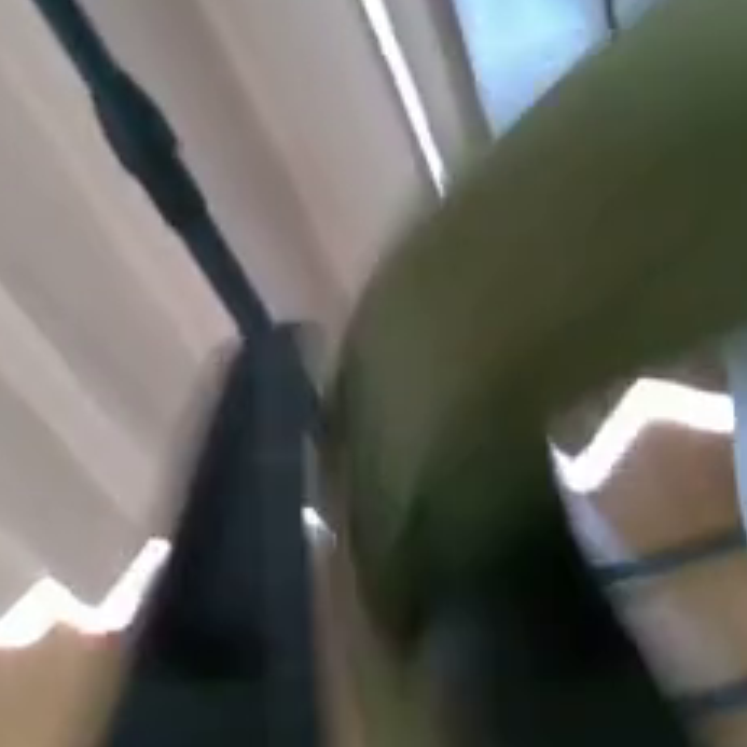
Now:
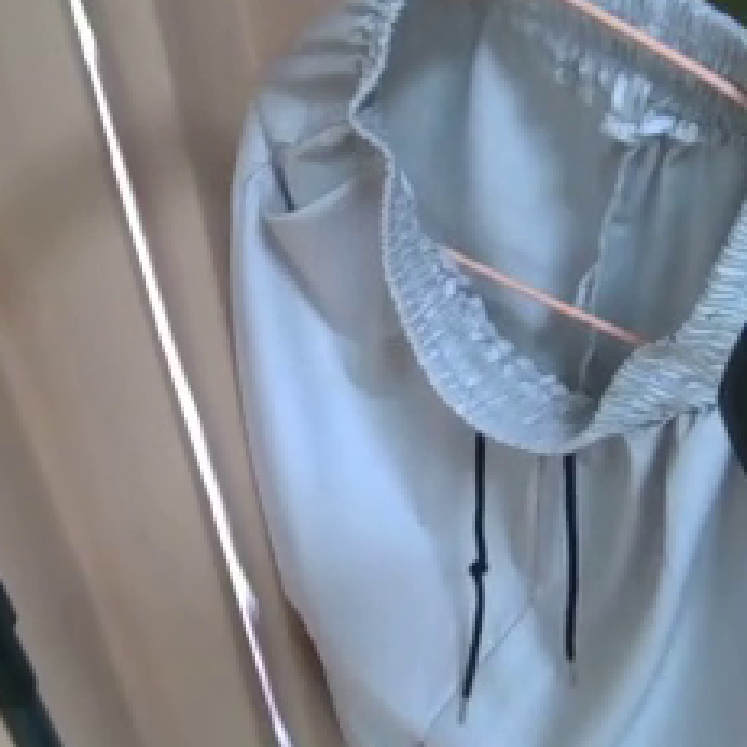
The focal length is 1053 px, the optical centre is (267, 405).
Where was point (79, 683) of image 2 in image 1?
[295, 271]
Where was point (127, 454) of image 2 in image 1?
[305, 29]
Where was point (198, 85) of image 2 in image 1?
out of view
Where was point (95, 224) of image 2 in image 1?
out of view
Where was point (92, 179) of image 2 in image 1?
out of view
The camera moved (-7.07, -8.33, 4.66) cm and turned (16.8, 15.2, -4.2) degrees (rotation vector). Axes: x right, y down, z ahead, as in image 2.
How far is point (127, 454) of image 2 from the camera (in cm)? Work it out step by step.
In image 1: (305, 29)
Lens distortion: small
Without the rotation = (305, 29) rotated by (-16.8, -15.2, 4.2) degrees = (41, 343)
Disparity in y = 343 - 454 = -111 px
Pixels from centre = 343 - 405 = -62 px
Depth = (focal length · move down - pixels from centre · move ahead) / disparity = (1053 · (-8.33) - (-62) · 4.66) / (-111) = (-8771.49 - (-288.92)) / (-111) = -8482.57 / (-111) = 76.4 cm
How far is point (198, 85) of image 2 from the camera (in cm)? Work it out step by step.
In image 1: out of view, so can't triangulate
Depth by eye ≈ 60.9 cm
